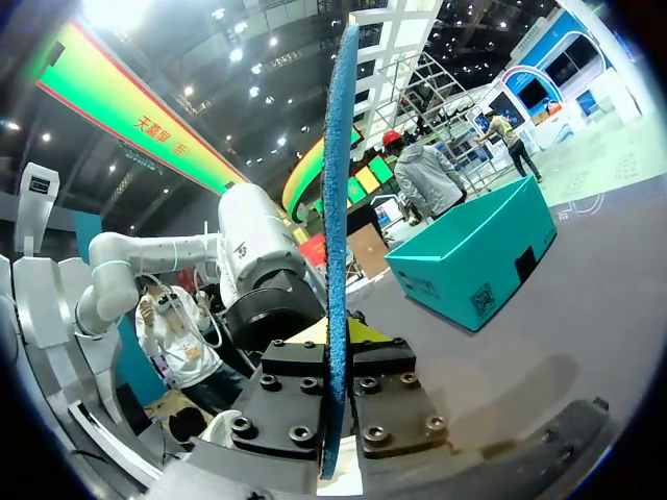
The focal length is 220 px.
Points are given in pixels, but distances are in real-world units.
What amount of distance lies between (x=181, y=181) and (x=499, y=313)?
7177 mm

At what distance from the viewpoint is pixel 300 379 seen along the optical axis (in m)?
0.07

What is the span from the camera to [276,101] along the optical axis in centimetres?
528.5

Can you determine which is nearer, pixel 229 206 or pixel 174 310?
pixel 229 206

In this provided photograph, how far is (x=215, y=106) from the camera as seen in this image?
4337mm

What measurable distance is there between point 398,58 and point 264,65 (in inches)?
162.19

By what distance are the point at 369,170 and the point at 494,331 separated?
7.93 meters

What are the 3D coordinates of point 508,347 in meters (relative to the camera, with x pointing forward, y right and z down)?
(0.198, 0.221, 0.141)

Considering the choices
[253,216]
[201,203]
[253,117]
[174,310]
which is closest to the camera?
[253,216]

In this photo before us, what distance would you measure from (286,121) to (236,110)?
67.10 inches

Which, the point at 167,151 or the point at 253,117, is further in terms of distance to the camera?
the point at 253,117

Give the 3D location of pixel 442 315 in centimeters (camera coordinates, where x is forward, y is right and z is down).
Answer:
(40.0, 21.4, 15.5)

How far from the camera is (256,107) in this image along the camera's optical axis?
5100 millimetres

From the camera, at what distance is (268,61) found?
13.282 ft

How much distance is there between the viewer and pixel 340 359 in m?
0.08

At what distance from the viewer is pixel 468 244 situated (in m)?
0.28

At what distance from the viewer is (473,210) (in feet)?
1.81

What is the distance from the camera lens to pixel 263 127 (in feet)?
19.05

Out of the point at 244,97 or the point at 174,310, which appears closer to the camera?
the point at 174,310

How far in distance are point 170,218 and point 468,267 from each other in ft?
26.60

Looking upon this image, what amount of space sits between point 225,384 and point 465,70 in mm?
10193

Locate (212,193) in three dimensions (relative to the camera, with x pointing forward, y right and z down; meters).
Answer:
(6.180, -4.057, -1.496)

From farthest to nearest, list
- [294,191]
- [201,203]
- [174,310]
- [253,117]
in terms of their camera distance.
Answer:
[294,191]
[201,203]
[253,117]
[174,310]
